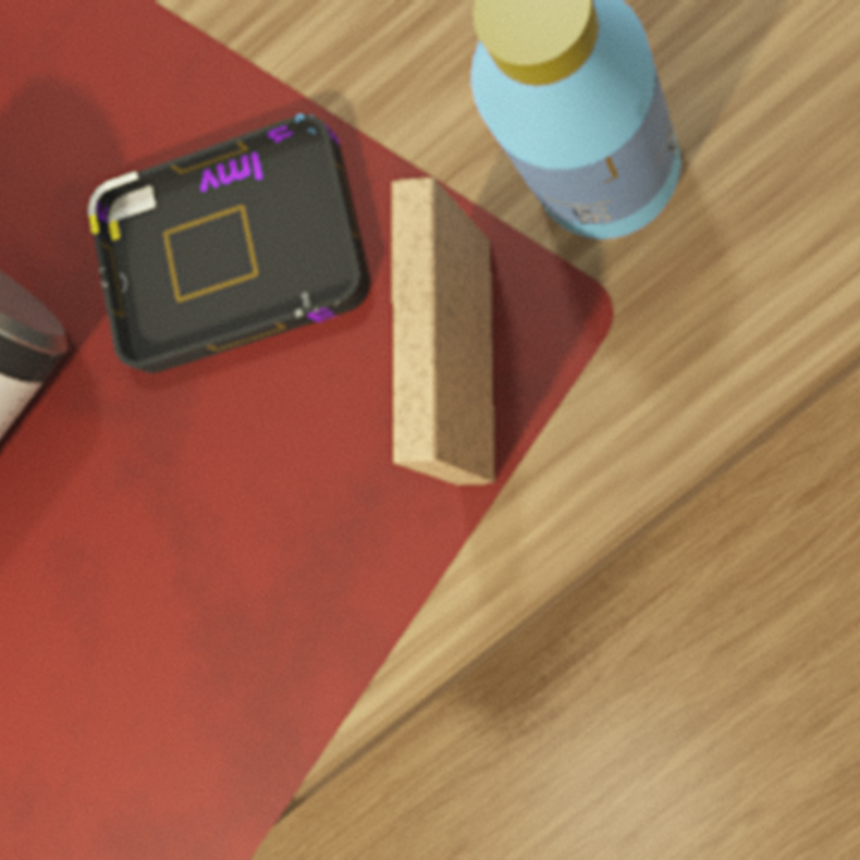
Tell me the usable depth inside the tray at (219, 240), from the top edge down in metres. 0.01 meters.
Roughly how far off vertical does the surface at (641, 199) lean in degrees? 0°.
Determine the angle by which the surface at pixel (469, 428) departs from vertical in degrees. 0°.
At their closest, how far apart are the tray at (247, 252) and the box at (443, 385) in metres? 0.03 meters.
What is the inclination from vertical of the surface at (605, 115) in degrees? 29°.
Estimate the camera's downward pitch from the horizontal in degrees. 70°.
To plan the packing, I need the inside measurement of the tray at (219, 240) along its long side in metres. 0.09 meters.
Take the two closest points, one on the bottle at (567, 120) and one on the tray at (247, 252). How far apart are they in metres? 0.06 meters.
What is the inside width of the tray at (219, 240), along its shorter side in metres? 0.07 meters.
